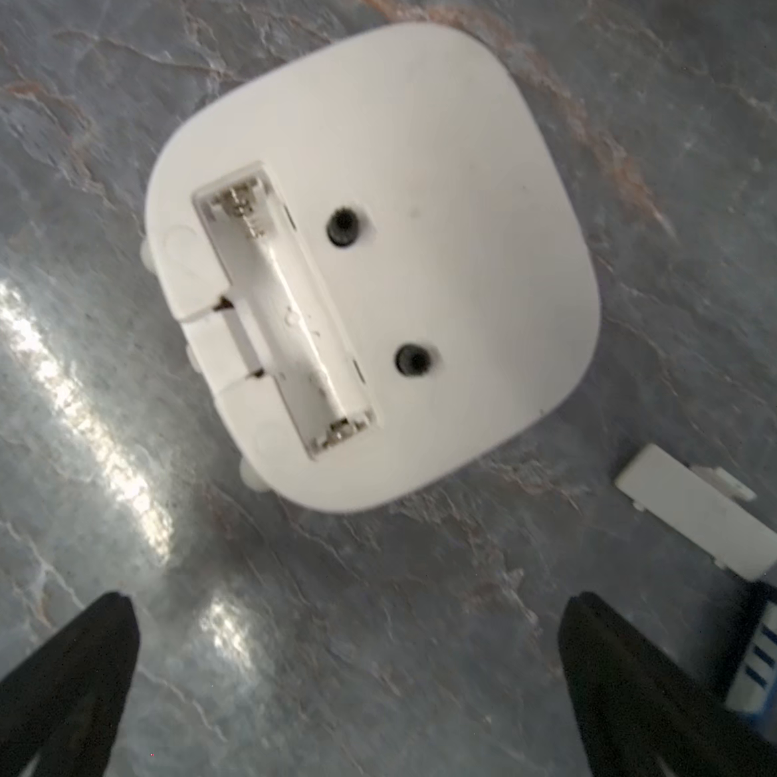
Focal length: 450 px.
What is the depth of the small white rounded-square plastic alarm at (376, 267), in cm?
9.0
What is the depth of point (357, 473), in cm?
9.6
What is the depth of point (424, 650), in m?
0.14
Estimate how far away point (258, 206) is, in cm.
9.3
